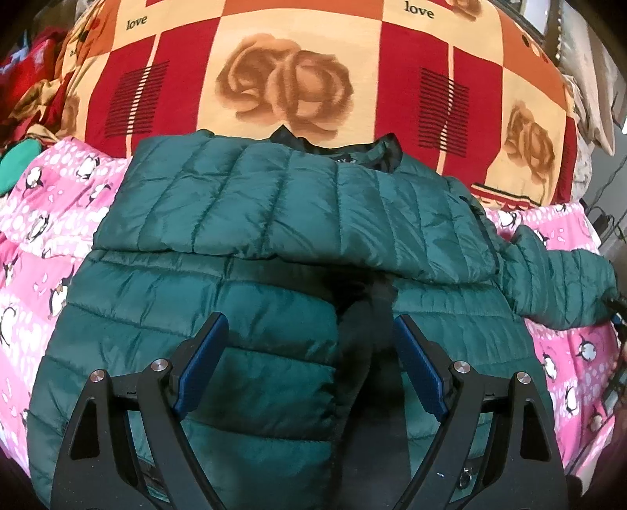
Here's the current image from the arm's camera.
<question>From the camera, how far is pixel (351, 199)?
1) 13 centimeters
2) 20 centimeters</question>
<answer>2)</answer>
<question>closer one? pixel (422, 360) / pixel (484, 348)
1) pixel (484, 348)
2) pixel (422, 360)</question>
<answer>2)</answer>
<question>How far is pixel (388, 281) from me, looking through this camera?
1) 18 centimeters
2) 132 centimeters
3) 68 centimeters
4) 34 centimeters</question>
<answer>1)</answer>
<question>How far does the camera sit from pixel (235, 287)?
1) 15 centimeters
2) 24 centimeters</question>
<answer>1)</answer>
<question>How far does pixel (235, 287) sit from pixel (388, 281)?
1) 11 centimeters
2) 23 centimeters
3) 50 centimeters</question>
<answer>1)</answer>
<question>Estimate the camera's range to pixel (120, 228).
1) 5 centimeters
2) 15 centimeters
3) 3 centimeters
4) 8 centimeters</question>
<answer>2)</answer>
